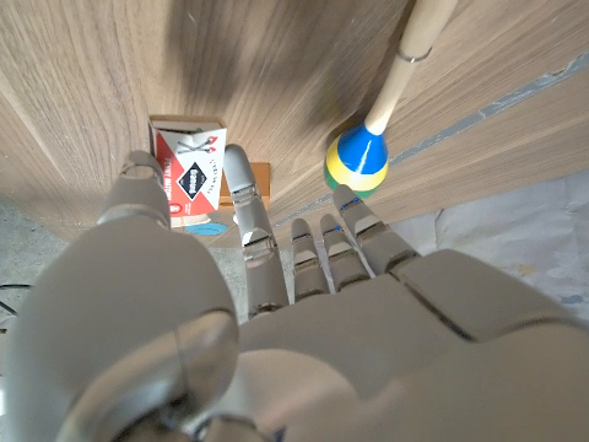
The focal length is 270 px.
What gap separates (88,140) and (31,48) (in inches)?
4.23

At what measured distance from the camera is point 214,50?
0.164 meters

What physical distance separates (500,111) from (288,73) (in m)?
0.187

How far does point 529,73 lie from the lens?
0.207 meters

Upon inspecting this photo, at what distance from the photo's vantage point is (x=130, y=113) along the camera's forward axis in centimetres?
21.2

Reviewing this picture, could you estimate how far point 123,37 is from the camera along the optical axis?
0.148 meters

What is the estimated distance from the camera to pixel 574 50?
7.56 inches

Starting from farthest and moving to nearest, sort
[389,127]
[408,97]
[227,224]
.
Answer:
[227,224]
[389,127]
[408,97]

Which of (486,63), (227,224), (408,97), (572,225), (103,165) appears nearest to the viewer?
(486,63)

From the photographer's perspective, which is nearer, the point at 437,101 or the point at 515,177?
the point at 437,101

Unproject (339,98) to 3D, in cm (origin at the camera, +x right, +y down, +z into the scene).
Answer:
(3.3, -8.6, 21.7)

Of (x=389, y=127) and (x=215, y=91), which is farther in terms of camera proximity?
(x=389, y=127)

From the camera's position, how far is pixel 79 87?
0.181 m

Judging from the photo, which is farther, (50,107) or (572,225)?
(572,225)

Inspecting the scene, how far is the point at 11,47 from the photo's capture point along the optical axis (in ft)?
0.481

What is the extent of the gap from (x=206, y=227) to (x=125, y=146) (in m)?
0.359

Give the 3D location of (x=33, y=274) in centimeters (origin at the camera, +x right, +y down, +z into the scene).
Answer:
(-72.0, 13.5, 68.7)

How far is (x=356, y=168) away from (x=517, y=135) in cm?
18.3

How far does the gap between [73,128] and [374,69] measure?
0.250 m

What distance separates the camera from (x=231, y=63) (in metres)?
0.173

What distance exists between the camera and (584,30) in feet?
0.582

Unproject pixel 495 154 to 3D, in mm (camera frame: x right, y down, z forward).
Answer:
(223, -69, 331)

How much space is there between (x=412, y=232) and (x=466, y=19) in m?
0.497
